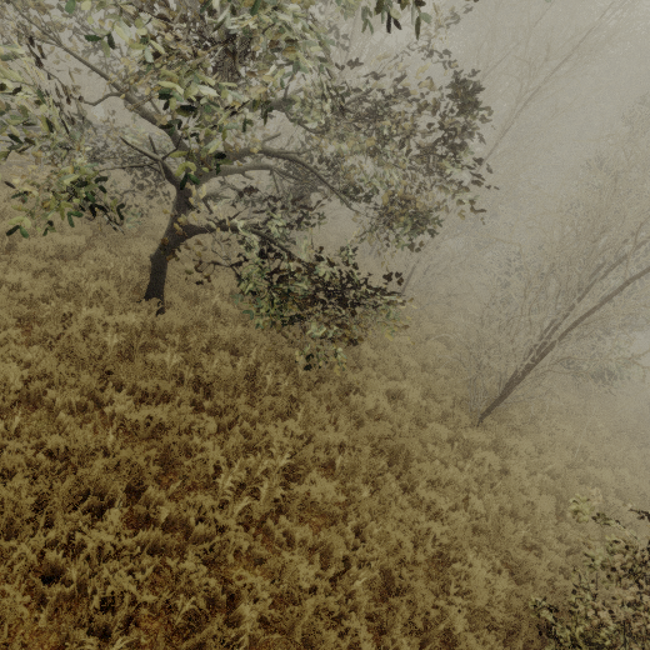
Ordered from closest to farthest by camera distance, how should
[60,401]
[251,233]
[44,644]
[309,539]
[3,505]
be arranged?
[44,644], [3,505], [309,539], [60,401], [251,233]

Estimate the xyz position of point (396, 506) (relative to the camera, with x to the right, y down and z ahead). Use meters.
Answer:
(1.08, 2.74, 5.92)

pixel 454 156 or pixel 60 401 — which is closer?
pixel 60 401

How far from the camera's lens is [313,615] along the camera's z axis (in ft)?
14.3

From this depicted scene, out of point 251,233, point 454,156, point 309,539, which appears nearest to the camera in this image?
point 309,539

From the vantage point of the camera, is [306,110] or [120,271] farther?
[120,271]

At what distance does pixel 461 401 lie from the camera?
36.1 ft

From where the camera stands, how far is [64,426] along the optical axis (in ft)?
17.9

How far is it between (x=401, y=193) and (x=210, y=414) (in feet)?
16.5

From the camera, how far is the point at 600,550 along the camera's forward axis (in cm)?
436

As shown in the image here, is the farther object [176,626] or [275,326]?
[275,326]

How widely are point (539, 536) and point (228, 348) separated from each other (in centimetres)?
704

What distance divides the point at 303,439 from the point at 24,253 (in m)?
6.96

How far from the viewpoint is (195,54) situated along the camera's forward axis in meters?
3.88

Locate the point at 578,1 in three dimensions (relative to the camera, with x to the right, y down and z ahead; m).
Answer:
(8.61, -10.96, 13.93)

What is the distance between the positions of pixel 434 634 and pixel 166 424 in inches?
178

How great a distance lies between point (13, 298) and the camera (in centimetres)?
745

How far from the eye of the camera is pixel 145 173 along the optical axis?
423 inches

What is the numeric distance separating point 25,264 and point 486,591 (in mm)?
9722

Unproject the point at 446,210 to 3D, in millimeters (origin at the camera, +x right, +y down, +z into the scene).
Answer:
(2099, -1959, 6939)

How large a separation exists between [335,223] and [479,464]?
61.0 ft

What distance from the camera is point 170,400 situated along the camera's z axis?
6.54 metres

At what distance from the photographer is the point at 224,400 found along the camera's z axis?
22.9 feet
